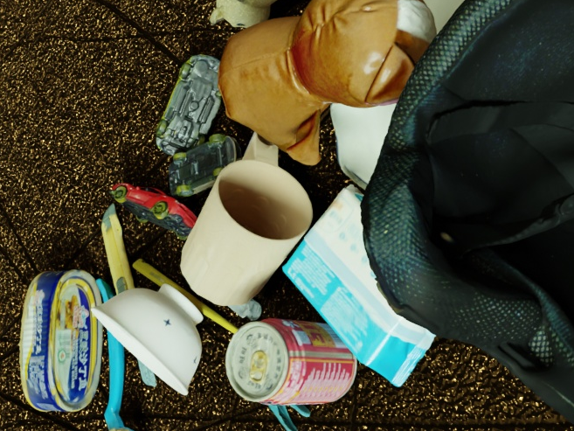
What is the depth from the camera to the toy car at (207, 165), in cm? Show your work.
Edge pixels: (169, 183), (237, 147)
Actual size across the line of sight: about 7.4 cm
Size in the image = sqrt((237 - 169)^2 + (183 - 147)^2) = 77 px
Focal length: about 800 px
Depth = focal length * actual size / size in the image = 800 * 7.4 / 77 = 76.9 cm
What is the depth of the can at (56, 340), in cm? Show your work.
Edge pixels: (60, 271), (60, 411)
Actual size across the line of sight: about 14.7 cm
Size in the image = 411 - 271 = 140 px
Depth = focal length * actual size / size in the image = 800 * 14.7 / 140 = 84.0 cm
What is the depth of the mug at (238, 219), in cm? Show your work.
Edge pixels: (286, 171), (195, 292)
Actual size across the line of sight: about 13.0 cm
Size in the image = sqrt((286 - 195)^2 + (292 - 171)^2) = 151 px
Depth = focal length * actual size / size in the image = 800 * 13.0 / 151 = 68.9 cm
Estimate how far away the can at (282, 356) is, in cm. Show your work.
Edge pixels: (225, 361), (356, 361)
Actual size across the line of sight: about 10.4 cm
Size in the image = 356 - 225 = 131 px
Depth = focal length * actual size / size in the image = 800 * 10.4 / 131 = 63.5 cm
